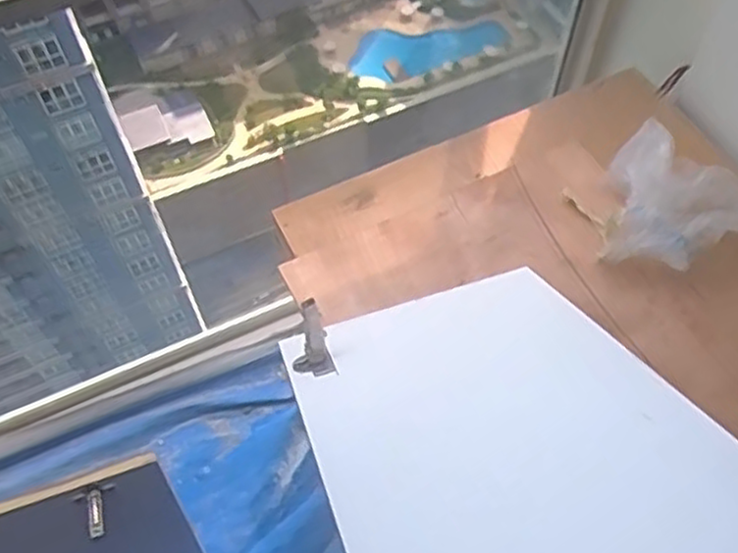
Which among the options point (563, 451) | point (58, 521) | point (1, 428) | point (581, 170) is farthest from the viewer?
point (1, 428)

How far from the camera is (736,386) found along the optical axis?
2.774ft

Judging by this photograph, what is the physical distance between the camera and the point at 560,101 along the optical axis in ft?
3.528

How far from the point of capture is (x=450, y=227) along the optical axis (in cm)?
95.5

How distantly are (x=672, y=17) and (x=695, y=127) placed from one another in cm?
17.2

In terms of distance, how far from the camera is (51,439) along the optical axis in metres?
1.479

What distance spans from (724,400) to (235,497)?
0.930m

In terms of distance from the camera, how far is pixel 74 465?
146.3 centimetres

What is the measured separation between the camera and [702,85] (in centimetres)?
107.8

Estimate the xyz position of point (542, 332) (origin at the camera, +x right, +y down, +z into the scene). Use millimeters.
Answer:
(194, 63, 828)

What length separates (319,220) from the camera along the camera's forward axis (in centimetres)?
98.5

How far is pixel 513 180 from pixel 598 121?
15.9 centimetres

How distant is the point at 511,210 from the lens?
970mm

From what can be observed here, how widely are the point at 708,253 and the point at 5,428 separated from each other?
1.302 metres

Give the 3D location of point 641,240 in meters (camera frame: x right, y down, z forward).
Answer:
(0.322, -0.042, 0.870)

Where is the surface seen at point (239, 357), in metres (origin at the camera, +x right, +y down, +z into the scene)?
(-0.268, 0.168, 1.548)

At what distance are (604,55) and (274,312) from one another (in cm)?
80.8

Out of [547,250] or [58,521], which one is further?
[58,521]

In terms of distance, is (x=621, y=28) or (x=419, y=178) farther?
(x=621, y=28)

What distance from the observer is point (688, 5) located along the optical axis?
1065mm

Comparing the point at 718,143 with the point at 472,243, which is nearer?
the point at 472,243

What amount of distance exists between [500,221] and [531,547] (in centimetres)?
41.9

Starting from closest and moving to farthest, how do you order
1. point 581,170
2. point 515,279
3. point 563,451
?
1. point 563,451
2. point 515,279
3. point 581,170
